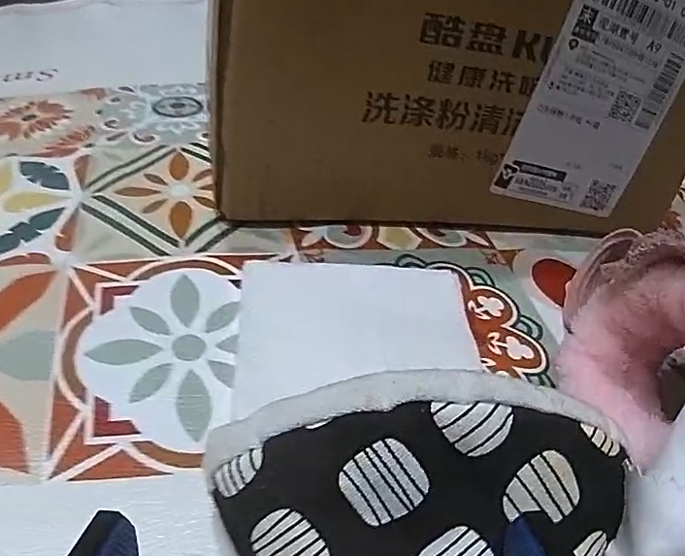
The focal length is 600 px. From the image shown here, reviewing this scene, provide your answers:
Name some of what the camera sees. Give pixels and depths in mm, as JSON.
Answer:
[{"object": "cardboard box", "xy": [452, 62], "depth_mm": 210}, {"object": "folded white cloth", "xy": [347, 313], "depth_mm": 205}]

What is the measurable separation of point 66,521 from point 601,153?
0.830 feet

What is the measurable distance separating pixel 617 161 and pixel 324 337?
0.543 ft

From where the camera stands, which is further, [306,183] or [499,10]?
[306,183]

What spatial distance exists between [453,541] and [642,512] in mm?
41

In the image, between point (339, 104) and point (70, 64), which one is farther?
point (70, 64)

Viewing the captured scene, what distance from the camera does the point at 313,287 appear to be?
8.37 inches

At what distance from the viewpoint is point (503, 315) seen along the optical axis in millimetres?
225

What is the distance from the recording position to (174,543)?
0.135 meters

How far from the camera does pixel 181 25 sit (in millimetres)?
473

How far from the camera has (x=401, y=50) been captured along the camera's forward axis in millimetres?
204

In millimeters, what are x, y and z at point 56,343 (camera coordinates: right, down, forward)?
(-94, 20, 180)

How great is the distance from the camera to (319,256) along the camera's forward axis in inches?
9.31

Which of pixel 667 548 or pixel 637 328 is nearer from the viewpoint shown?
pixel 667 548

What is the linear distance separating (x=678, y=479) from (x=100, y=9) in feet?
1.952

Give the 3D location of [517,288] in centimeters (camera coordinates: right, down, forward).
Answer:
(7.3, 0.3, 24.1)

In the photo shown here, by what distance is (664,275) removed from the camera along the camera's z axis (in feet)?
0.495

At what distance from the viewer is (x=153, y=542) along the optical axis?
0.439ft
